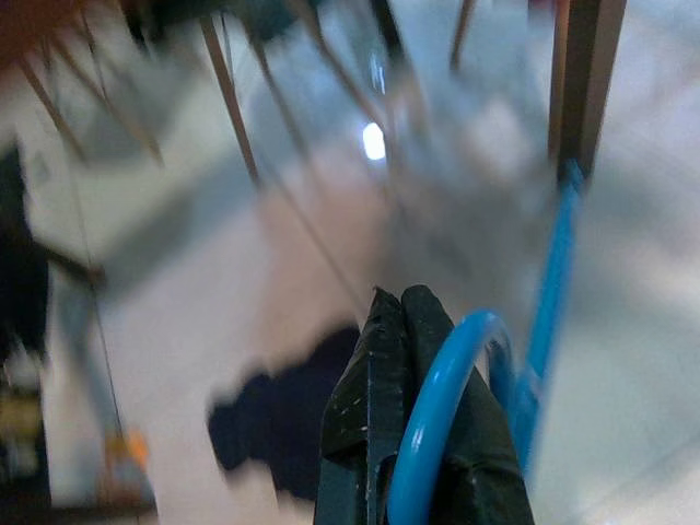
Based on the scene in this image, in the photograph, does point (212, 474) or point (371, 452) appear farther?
point (212, 474)

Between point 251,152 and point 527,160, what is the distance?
0.641m

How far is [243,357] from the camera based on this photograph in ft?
2.873

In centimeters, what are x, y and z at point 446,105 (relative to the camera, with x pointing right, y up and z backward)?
(20.8, 34.3, -96.7)

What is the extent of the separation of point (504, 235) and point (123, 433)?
2.820 feet

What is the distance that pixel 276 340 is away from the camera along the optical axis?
87.0 cm

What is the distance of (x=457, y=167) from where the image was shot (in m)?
0.904

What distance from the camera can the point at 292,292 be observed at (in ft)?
2.983

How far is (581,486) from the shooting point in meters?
0.604

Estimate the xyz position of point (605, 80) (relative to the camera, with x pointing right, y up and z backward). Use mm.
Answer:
(385, 275, -664)

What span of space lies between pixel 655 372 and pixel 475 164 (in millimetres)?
482

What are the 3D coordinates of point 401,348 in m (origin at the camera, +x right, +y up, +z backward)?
(0.009, -0.015, -0.077)

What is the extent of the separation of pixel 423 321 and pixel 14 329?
1176 mm

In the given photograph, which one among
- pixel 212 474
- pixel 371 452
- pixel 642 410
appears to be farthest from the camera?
pixel 212 474

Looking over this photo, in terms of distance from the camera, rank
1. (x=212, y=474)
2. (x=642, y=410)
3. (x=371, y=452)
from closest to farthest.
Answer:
(x=371, y=452), (x=642, y=410), (x=212, y=474)

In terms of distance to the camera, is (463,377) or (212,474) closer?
(463,377)

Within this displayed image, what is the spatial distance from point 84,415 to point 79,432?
3.5 cm

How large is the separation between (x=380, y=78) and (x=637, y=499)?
941 mm

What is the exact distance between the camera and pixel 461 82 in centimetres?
97.6

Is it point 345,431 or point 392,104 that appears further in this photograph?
point 392,104

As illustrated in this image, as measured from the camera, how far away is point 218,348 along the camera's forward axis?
0.904 meters

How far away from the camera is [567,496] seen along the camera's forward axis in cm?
60.4

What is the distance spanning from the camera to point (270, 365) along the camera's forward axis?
0.856m
